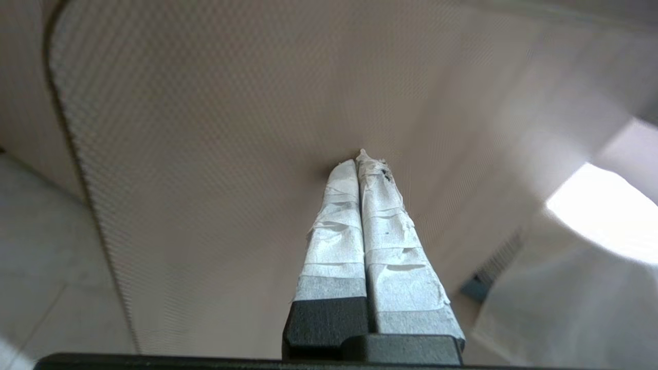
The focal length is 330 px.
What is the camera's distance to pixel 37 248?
35.34 inches

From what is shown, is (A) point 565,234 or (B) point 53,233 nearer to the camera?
(A) point 565,234

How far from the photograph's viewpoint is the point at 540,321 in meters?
0.549

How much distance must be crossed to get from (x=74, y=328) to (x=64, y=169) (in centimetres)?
43.0

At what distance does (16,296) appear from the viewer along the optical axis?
0.803m

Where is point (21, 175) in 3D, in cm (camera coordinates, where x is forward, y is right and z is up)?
(104.6, -99.2, 4.2)

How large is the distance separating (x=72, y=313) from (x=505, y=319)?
978mm

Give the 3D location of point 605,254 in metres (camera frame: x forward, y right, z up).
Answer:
(0.469, 0.394, -0.095)

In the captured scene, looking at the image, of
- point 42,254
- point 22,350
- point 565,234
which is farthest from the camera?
point 42,254

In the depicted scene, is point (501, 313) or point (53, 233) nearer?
point (501, 313)

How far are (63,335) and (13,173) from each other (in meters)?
0.610

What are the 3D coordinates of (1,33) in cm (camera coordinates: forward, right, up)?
(68.8, -69.4, 32.6)

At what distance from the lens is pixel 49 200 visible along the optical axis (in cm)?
101.2

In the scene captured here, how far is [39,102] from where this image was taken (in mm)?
776

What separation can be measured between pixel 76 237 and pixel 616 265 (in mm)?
1247

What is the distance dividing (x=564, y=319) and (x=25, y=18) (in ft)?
3.632

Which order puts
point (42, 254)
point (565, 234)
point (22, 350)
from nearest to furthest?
point (565, 234)
point (22, 350)
point (42, 254)

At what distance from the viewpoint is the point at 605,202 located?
549 mm

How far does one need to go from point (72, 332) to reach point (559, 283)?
1030 mm

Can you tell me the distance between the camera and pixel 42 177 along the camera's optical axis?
1.063m

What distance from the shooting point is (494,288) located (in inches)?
22.61

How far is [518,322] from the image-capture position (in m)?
0.565

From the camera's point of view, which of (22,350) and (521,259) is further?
(22,350)
